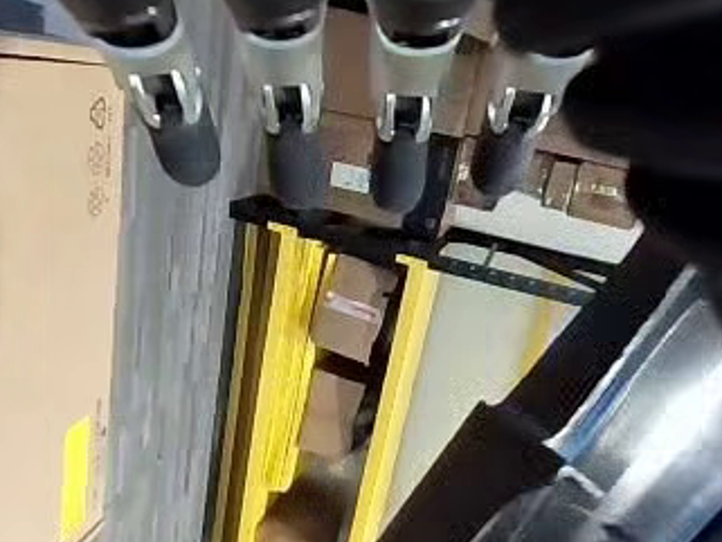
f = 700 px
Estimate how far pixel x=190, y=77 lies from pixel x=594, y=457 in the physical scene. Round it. Roughly 0.12 meters in a straight line.
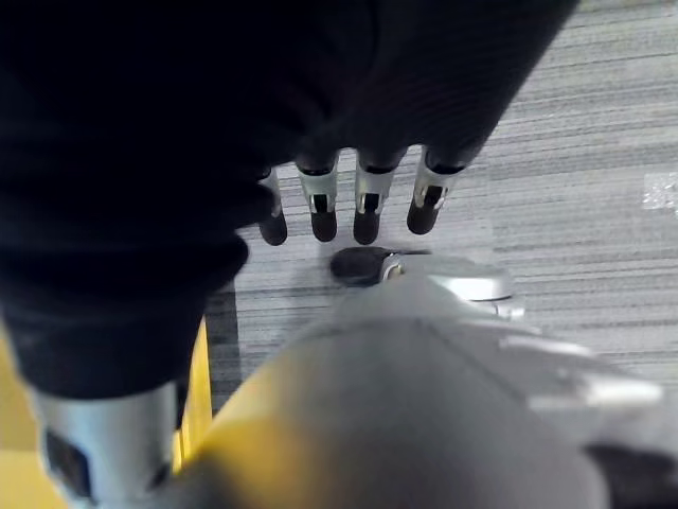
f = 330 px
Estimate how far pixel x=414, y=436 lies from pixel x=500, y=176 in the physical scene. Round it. Roughly 0.53 meters in a straight line.
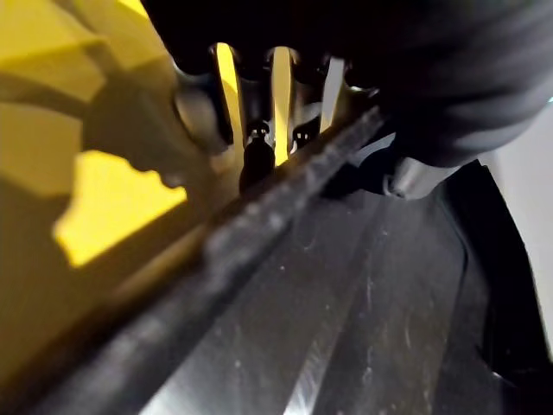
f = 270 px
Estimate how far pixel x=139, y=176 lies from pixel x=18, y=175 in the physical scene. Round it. Roughly 0.03 meters in a straight line.
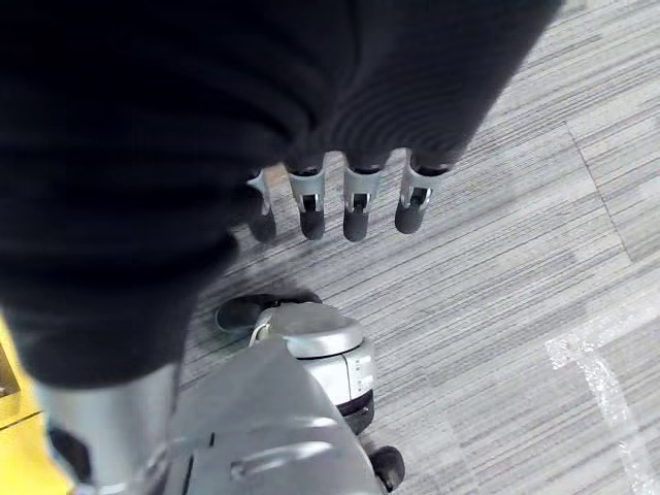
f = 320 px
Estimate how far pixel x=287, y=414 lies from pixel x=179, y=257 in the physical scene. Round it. Roughly 0.19 meters in a straight line.
